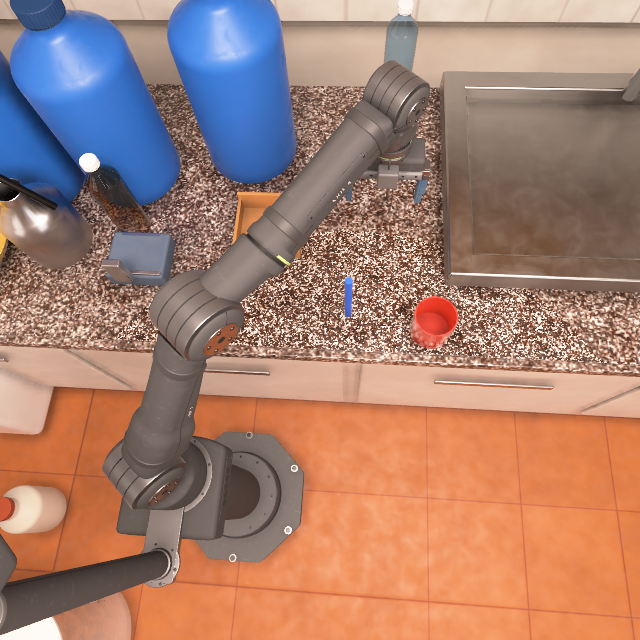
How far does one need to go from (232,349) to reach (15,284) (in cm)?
57.1

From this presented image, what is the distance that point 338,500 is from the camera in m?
1.88

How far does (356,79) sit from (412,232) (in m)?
0.86

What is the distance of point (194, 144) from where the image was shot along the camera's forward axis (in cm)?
134.5

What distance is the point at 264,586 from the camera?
178.4 centimetres

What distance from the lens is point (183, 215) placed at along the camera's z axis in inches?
49.86

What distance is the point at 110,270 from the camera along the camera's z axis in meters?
1.10

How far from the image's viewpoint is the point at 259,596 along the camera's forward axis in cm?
177.3

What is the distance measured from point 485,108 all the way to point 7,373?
5.833ft

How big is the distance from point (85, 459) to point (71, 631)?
695mm

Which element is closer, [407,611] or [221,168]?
[221,168]

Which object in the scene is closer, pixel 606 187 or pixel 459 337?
pixel 459 337

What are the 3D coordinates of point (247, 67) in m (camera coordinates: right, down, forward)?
(-0.139, -0.485, 0.963)

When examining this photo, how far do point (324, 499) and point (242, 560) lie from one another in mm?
357

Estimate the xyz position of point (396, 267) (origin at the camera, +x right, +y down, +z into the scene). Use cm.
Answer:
(18.2, -12.5, 118.9)

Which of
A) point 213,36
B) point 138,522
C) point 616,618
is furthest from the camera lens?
point 616,618

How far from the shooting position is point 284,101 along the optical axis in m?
1.12

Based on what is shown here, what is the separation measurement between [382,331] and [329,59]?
108.4 cm

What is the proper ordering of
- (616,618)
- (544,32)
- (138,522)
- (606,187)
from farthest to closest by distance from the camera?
(616,618) → (544,32) → (606,187) → (138,522)

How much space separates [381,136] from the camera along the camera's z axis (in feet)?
2.15

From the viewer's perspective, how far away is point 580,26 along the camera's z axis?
153.6 centimetres

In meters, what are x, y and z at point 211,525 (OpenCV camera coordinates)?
(-0.232, 0.439, 1.070)

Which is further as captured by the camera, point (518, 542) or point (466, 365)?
point (518, 542)
